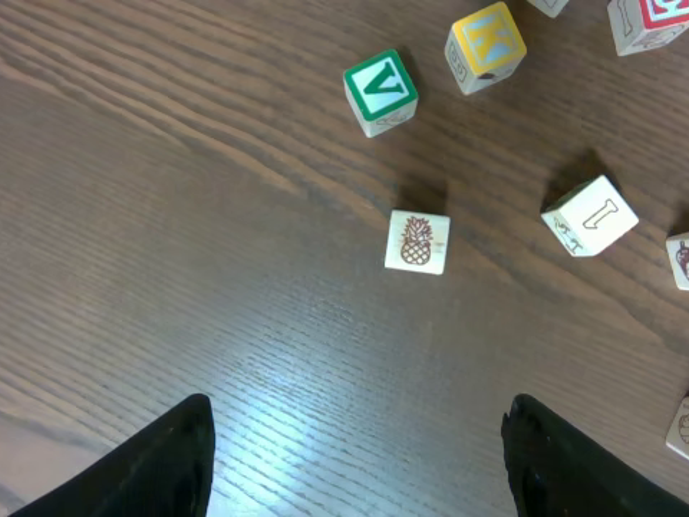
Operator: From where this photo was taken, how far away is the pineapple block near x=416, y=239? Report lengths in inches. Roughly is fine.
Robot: Roughly 9 inches.
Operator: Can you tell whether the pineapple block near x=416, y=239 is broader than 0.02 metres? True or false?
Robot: true
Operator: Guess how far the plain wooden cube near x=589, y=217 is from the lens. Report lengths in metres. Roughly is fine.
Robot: 0.23 metres.
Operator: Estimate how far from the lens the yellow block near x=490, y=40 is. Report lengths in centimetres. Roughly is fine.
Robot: It's 24 centimetres away.
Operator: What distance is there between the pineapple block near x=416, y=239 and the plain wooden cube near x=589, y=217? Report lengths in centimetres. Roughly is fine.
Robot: Straight line: 9 centimetres.
